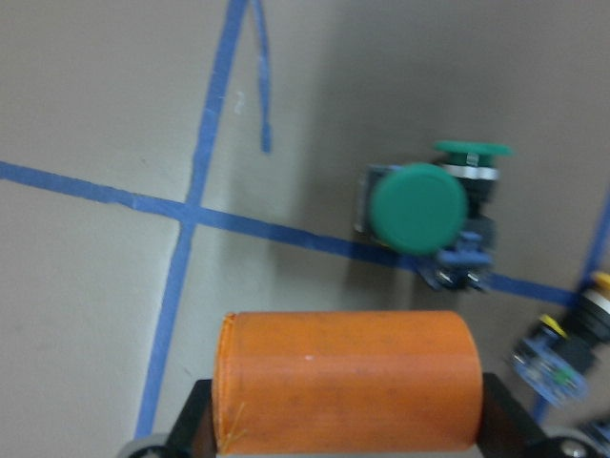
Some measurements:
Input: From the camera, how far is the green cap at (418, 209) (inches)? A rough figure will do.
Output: 7
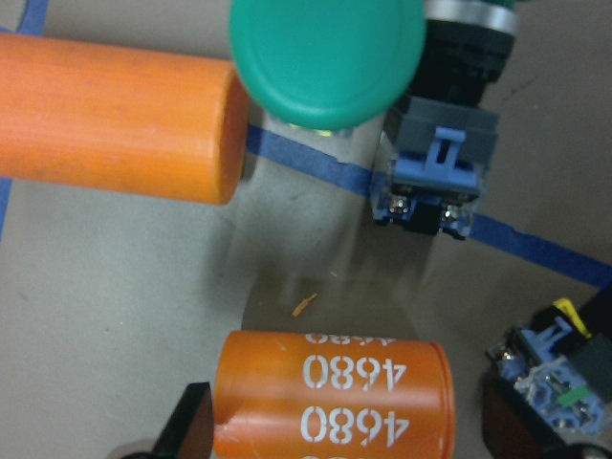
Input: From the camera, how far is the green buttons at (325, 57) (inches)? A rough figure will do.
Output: 3
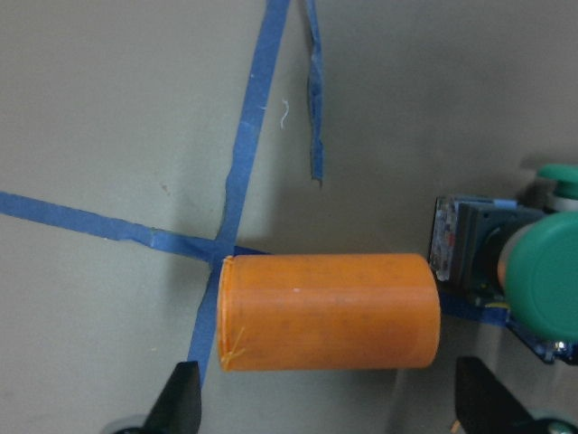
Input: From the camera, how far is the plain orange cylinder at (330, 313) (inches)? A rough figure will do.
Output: 6
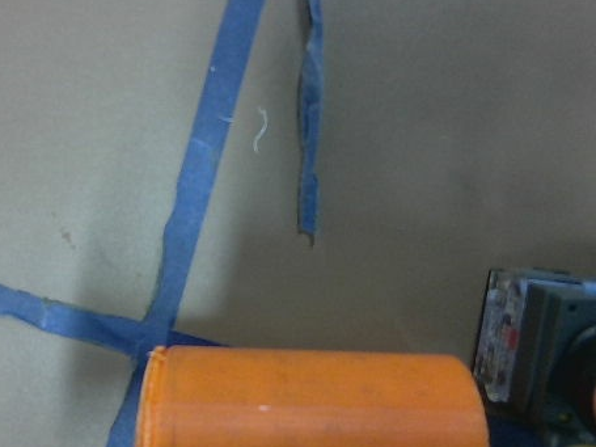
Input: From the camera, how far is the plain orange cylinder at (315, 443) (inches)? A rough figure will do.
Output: 5
